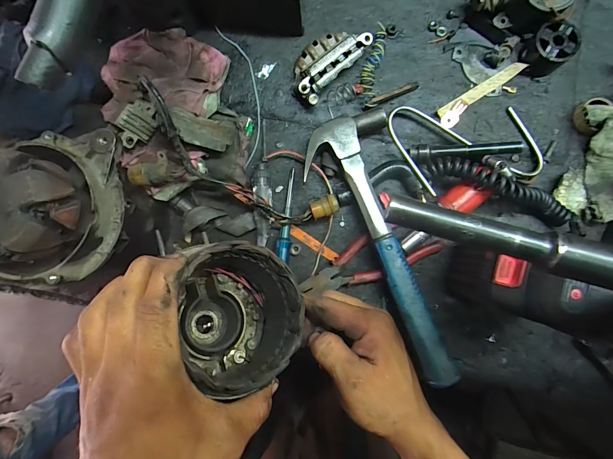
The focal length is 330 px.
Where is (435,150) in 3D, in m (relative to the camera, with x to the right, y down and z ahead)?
(0.160, -0.098, 0.401)

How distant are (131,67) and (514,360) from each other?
616 millimetres

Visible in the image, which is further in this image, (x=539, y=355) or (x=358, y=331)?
(x=539, y=355)

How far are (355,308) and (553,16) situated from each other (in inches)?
16.69

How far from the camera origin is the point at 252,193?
40.6 centimetres

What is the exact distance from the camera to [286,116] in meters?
0.437

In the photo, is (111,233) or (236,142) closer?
(111,233)

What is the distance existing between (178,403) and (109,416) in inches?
1.36

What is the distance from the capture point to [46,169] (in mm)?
273

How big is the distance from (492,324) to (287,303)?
11.51 inches

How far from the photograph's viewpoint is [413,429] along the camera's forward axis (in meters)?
0.244

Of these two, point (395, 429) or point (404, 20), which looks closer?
point (395, 429)

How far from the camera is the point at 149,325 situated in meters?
0.195

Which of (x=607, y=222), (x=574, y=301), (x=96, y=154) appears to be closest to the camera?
(x=574, y=301)

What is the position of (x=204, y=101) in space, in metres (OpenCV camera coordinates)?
(-0.128, -0.161, 0.411)

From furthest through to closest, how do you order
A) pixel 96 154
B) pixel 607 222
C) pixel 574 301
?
1. pixel 607 222
2. pixel 96 154
3. pixel 574 301

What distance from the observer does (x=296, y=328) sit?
0.272 m

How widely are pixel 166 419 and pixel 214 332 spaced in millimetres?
133

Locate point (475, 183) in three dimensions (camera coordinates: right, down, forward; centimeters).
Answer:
(19.8, -5.4, 37.8)

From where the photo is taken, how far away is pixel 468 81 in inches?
16.49

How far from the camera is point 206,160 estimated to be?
40.6 cm

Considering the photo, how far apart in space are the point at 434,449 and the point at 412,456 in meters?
0.020

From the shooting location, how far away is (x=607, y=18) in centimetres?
41.8
